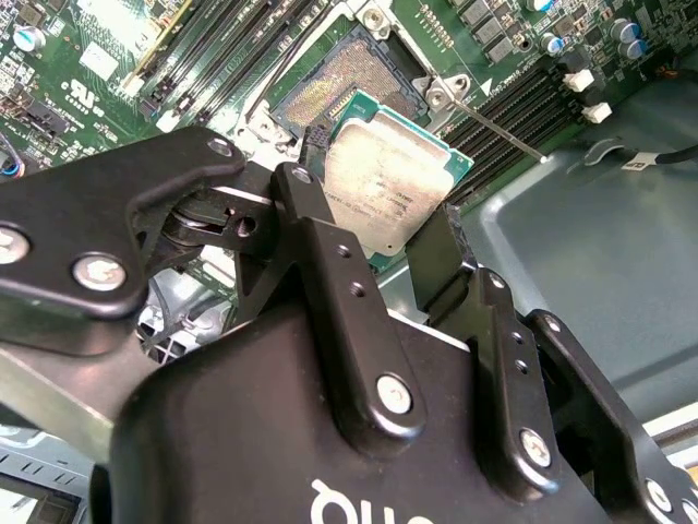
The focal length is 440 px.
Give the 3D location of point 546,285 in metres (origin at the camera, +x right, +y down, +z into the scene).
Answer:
(0.089, 0.011, 0.191)

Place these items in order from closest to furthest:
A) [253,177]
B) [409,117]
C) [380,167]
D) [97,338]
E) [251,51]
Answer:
[97,338], [253,177], [380,167], [251,51], [409,117]

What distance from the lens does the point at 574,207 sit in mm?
208

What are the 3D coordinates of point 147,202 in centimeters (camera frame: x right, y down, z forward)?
(-3.7, -1.1, 8.0)

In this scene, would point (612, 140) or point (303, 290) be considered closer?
point (303, 290)

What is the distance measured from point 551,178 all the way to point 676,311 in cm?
10.2

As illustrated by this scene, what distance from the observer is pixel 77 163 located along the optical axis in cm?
7.7

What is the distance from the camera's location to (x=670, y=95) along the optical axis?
0.20 metres

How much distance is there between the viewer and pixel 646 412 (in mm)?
136

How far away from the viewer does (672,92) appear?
0.20 meters

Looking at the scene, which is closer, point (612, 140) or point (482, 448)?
point (482, 448)

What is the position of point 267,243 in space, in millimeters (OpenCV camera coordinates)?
(-21, -4, 115)

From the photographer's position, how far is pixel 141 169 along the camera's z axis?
0.277 feet

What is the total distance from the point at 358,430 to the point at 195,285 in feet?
0.85

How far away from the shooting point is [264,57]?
7.73 inches

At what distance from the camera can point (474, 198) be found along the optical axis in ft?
0.81

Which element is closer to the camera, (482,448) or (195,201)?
(482,448)

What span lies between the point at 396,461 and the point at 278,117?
0.594ft

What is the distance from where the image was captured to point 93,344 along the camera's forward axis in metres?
0.06

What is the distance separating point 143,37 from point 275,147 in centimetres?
7.5

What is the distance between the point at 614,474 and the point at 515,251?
0.456 ft

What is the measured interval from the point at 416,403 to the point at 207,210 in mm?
67

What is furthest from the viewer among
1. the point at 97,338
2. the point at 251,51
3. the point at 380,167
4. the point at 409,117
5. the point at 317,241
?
the point at 409,117
